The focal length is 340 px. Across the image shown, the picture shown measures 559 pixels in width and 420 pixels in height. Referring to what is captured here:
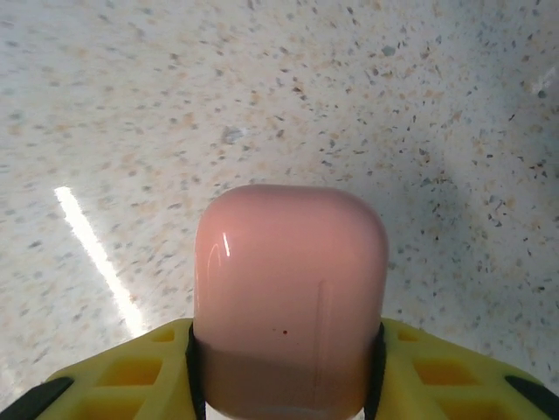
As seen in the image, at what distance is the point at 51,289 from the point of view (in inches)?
5.59

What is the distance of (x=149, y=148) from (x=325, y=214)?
0.321ft

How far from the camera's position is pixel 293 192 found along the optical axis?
0.075 meters

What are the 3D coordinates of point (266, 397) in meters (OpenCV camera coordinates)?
(-0.003, 0.041, 0.075)

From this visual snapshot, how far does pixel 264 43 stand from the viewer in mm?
138

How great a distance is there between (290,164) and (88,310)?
4.07 inches

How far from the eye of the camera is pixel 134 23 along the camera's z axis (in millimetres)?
139

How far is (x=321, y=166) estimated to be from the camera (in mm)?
137

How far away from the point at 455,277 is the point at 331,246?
0.092m

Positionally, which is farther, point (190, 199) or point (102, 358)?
point (190, 199)

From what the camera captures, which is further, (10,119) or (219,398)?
(10,119)

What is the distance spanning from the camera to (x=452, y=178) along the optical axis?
136mm

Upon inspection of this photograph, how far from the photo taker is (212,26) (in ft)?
0.454

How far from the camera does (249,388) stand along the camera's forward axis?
0.075 meters

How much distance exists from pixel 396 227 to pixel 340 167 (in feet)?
0.109

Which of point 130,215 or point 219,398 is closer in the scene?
point 219,398

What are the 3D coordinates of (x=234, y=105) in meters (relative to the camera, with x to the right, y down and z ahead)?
(-0.019, -0.044, 0.138)

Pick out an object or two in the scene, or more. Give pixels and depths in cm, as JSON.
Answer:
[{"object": "pink case", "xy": [289, 297], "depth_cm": 7.0}]
